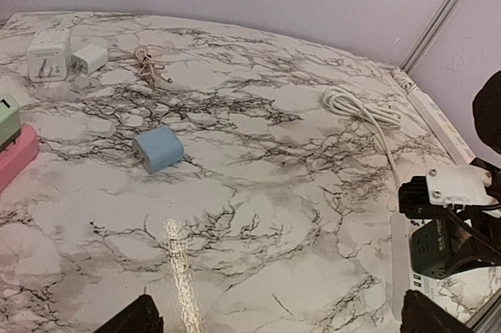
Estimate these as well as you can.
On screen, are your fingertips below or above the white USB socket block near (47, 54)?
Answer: Below.
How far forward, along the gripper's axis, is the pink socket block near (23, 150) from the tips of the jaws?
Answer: 13.5cm.
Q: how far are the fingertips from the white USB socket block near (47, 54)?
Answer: 39.8cm.
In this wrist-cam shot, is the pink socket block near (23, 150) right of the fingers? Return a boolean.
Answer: False
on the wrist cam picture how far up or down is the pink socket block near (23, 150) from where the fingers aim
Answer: 1.0cm up.
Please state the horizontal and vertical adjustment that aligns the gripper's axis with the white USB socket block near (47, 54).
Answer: 29.8cm left, 10.0cm up.
